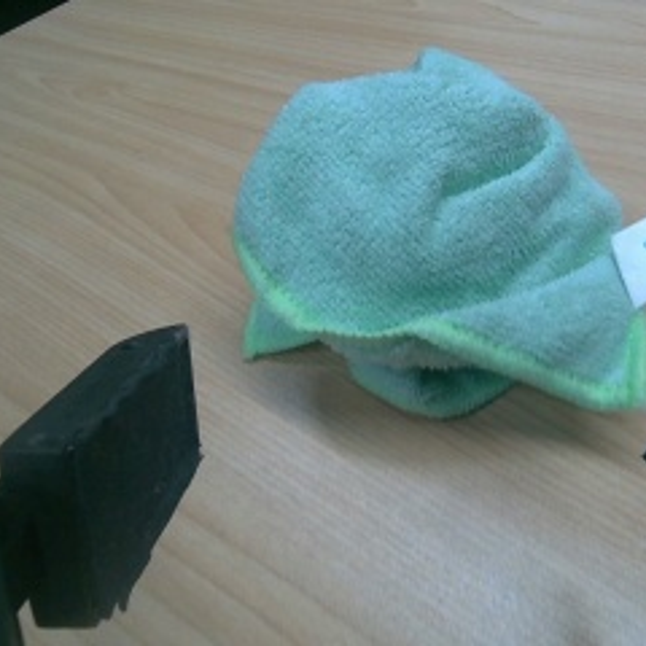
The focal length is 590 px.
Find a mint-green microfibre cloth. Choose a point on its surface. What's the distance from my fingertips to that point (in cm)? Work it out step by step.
Where the fingertips would meet: at (419, 356), depth ~ 11.2 cm
Mint-green microfibre cloth: at (426, 216), depth ~ 15.3 cm
Ahead = object depth - fingertip depth = 15.3 - 11.2 = 4.1 cm
Right of the fingertips ~ 0.5 cm
Down from the fingertips ~ -3.4 cm
Straight-line distance = sqrt(ahead**2 + right**2 + down**2) = sqrt(4.1**2 + 0.5**2 + (-3.4)**2) = 5.3 cm
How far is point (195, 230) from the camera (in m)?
0.253
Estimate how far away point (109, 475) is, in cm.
7.0
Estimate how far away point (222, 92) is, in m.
0.334
